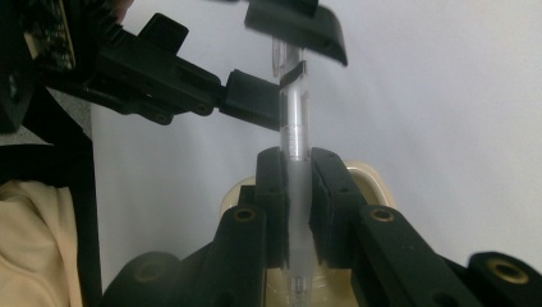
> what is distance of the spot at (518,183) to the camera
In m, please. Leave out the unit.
0.239
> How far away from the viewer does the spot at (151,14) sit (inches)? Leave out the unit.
12.3
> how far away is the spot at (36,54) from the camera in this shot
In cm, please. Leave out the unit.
10.4
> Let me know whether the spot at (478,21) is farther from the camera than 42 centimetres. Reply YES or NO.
NO.
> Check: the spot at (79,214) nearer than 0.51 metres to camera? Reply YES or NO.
YES.
